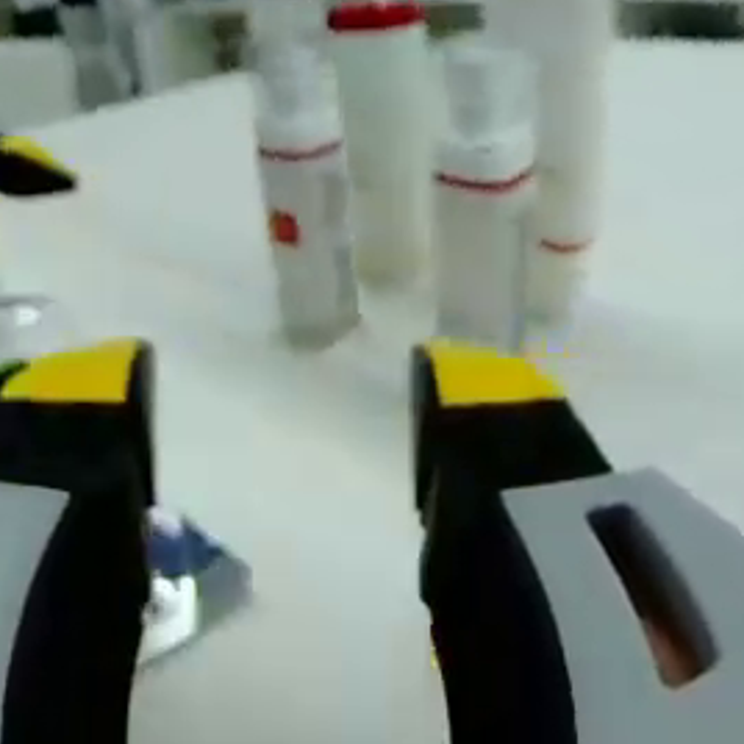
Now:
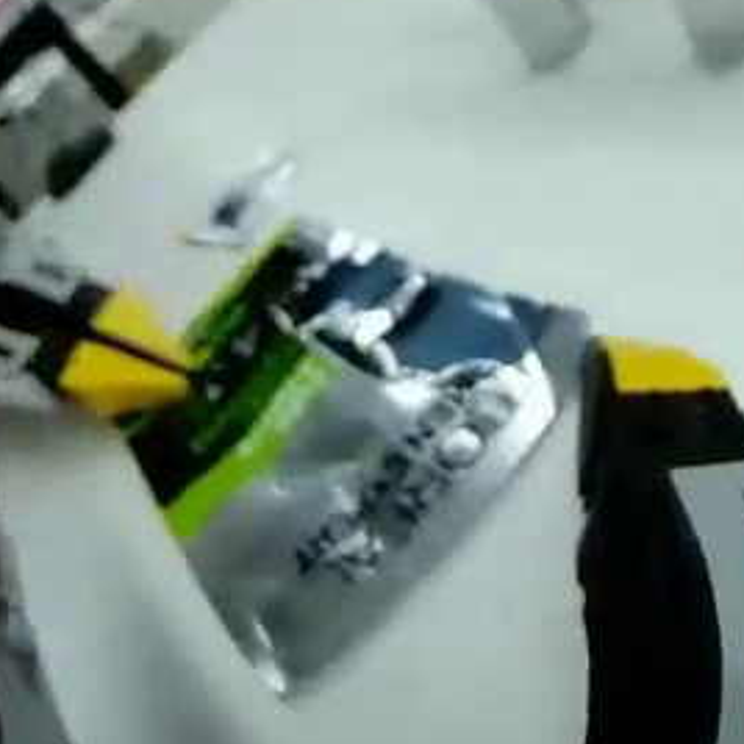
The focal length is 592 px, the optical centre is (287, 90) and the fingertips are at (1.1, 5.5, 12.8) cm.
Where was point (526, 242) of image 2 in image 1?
[212, 486]
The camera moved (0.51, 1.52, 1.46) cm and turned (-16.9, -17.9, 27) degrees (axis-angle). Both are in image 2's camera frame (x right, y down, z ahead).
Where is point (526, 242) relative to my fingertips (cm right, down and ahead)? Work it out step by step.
In image 1: (212, 486)
Lens distortion: too large to triangulate
Depth by eye ≈ 15.9 cm
Right of the camera ≈ 7.0 cm
Down from the camera ≈ 4.5 cm
Offset = (right, down, depth) − fingertips = (7.0, 4.5, 15.9) − (1.1, 5.5, 12.8) = (5.9, -1.0, 3.1) cm
Is that point where the fingertips would close? no
